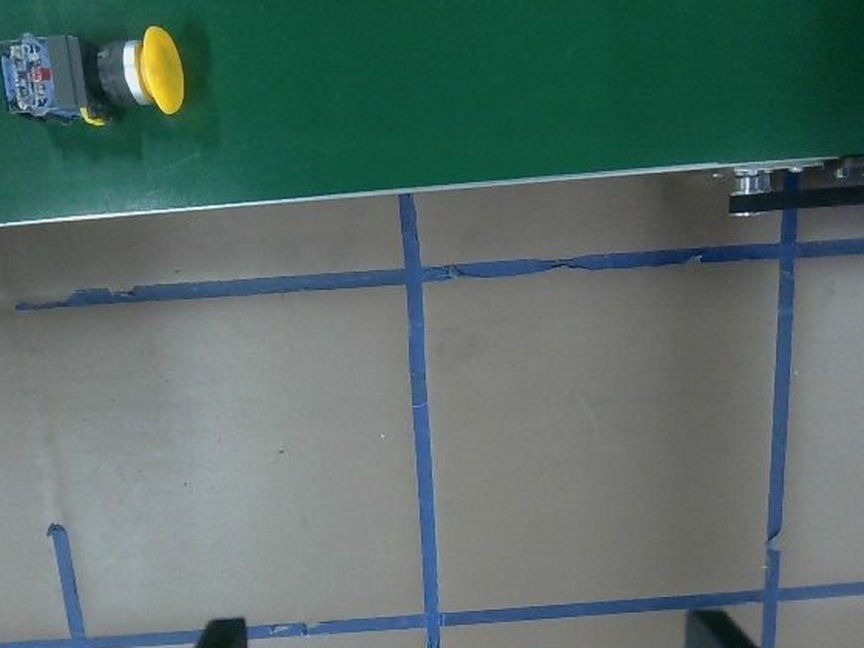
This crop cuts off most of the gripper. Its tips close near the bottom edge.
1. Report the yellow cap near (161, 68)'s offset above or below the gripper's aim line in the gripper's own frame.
up 181 millimetres
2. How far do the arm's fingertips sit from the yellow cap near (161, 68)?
~302 millimetres
